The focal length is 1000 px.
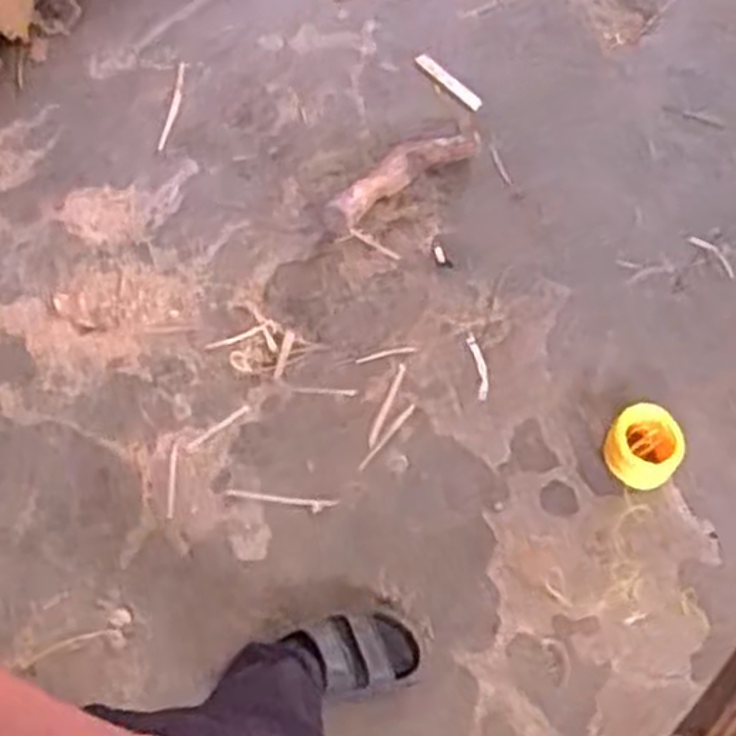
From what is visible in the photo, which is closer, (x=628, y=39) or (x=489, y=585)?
(x=489, y=585)

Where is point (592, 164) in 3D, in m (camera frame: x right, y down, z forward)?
(0.369, -0.334, 1.606)

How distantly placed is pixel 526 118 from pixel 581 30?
0.209 m

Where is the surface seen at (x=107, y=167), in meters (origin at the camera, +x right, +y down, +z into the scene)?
(-0.421, -0.325, 1.597)

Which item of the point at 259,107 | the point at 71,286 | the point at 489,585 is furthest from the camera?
the point at 259,107

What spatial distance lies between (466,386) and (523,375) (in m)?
0.086

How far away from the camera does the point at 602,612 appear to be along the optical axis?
1.309 metres

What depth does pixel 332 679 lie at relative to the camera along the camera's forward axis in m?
1.233

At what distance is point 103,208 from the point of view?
1562mm

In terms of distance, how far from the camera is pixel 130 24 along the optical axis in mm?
1711

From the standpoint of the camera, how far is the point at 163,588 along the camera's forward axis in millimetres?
1322

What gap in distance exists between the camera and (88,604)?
1.309 m

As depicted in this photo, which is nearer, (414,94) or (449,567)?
(449,567)

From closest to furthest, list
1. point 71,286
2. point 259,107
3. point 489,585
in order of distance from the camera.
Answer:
point 489,585, point 71,286, point 259,107

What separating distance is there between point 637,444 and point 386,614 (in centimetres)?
39.8

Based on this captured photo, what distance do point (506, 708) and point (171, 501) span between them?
1.682 feet

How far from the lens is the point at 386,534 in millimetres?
1354

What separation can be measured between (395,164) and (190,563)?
2.182 ft

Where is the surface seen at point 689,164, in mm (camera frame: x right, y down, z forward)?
(524, -331, 1592)

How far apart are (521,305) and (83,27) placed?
0.913 metres

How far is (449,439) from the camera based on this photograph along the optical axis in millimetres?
1425

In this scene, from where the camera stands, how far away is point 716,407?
141.7cm

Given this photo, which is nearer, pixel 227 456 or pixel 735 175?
pixel 227 456
